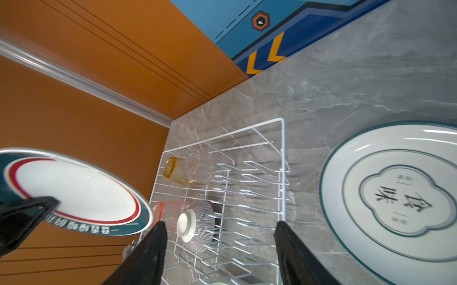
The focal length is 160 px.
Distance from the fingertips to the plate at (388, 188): 23.4 cm.
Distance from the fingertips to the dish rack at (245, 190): 29.2 cm.
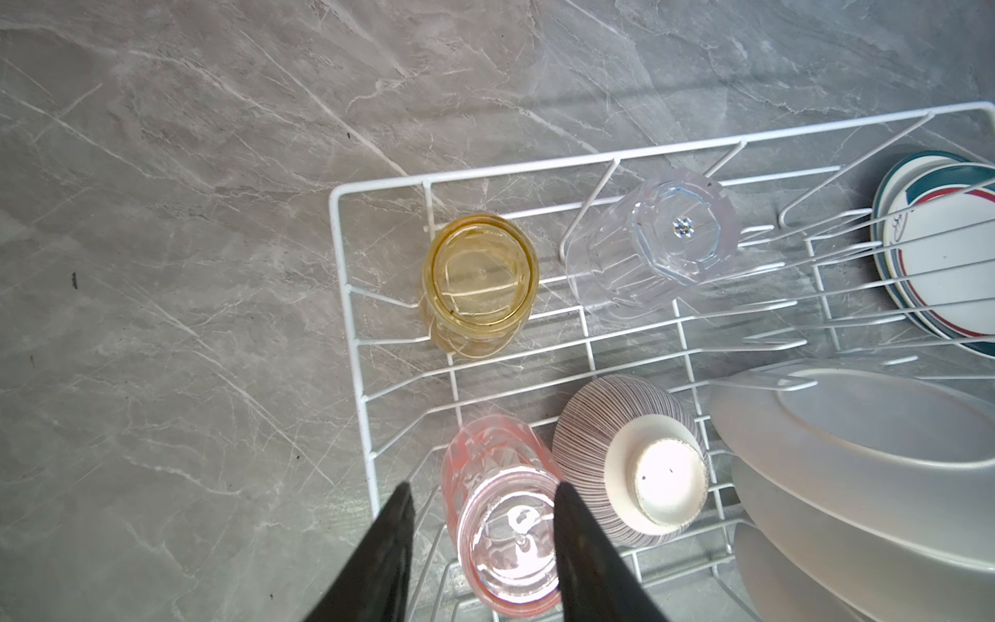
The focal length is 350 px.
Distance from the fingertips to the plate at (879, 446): 25.3 cm.
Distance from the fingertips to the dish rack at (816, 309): 40.1 cm.
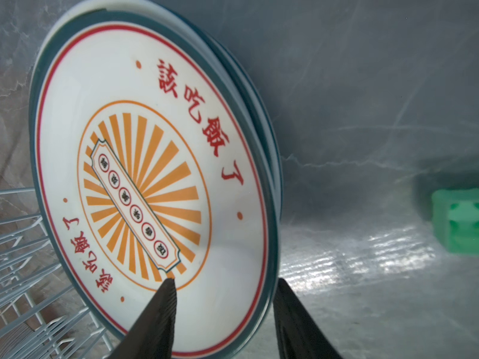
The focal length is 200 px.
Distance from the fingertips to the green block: 9.8 cm.
